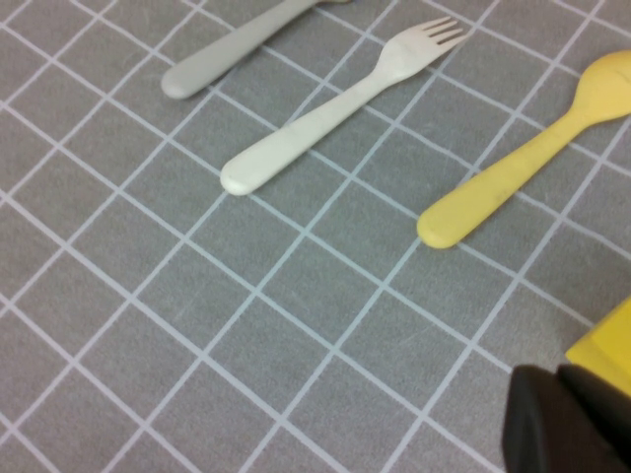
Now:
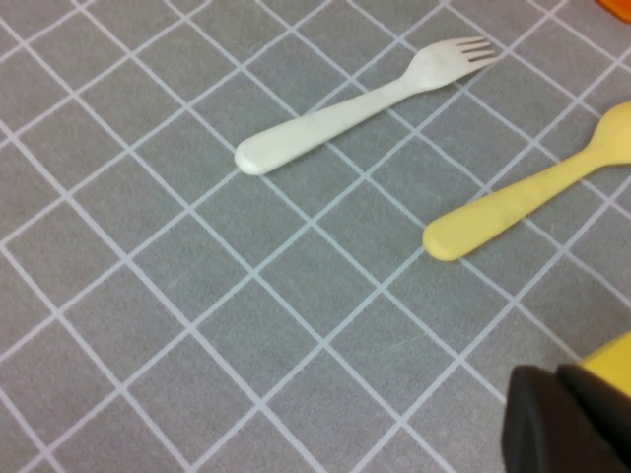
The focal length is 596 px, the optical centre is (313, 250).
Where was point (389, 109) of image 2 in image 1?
[366, 106]
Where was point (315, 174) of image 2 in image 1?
[302, 184]
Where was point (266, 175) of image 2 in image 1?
[254, 193]
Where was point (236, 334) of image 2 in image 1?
[247, 355]
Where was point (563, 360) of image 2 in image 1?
[577, 329]
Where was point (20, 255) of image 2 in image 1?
[30, 311]
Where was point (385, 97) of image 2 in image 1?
[359, 94]
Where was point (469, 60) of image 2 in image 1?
[438, 43]
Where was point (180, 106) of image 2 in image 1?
[162, 140]
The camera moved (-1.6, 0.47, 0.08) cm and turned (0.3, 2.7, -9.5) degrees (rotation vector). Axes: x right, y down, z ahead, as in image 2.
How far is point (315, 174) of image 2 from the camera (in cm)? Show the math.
In image 1: (302, 184)
Lens distortion: small
Corrected for the turn = (302, 184) rotated by (-0.3, -2.7, 9.5) degrees = (285, 184)
Shift in x = 285 - 315 = -30 px
Pixels from centre = 285 - 313 = -28 px
Depth = (focal length * move right - pixels from centre * move ahead) / shift = (596 * (-1.6) - (-28) * 0.08) / (-30) = (-953.6 - (-2.24)) / (-30) = -951.36 / (-30) = 31.7 cm
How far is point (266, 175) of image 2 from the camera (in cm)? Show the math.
In image 1: (254, 193)
Lens distortion: small
Corrected for the turn = (254, 193) rotated by (-0.3, -2.7, 9.5) degrees = (236, 185)
Shift in x = 236 - 266 = -30 px
Pixels from centre = 236 - 313 = -77 px
Depth = (focal length * move right - pixels from centre * move ahead) / shift = (596 * (-1.6) - (-77) * 0.08) / (-30) = (-953.6 - (-6.16)) / (-30) = -947.44 / (-30) = 31.6 cm
